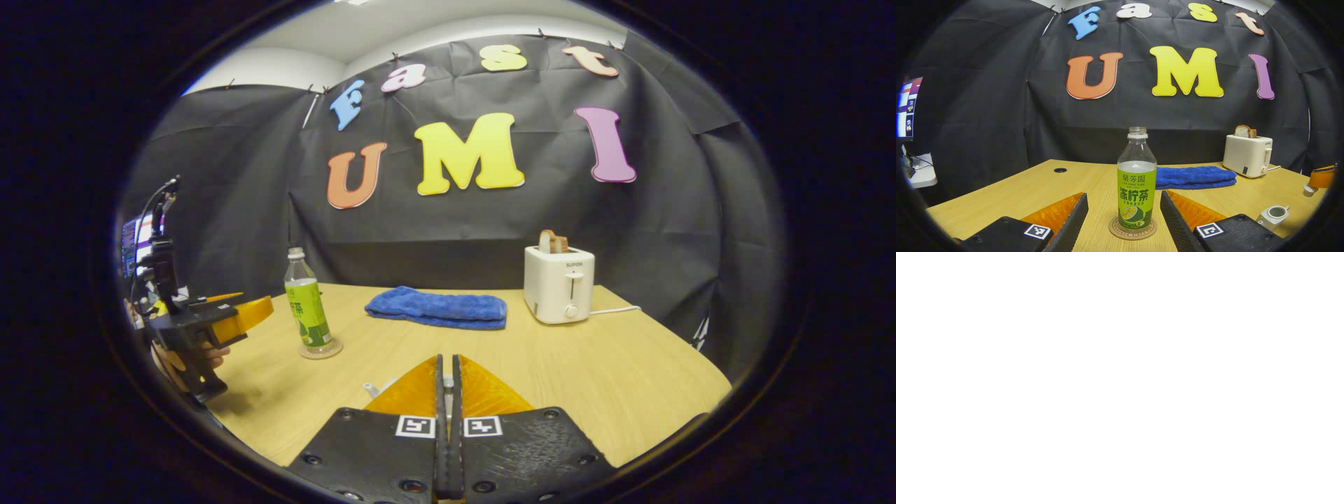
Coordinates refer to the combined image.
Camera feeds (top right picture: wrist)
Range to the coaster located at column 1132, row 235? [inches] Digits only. 7.1
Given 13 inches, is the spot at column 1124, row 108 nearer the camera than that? No.
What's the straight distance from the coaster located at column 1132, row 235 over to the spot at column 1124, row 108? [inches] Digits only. 20.6
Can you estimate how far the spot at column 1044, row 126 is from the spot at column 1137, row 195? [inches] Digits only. 26.1
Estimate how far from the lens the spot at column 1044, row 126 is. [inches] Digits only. 27.3
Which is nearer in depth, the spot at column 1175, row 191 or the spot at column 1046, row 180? spot at column 1175, row 191
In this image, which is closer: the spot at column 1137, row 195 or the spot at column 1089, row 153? spot at column 1137, row 195
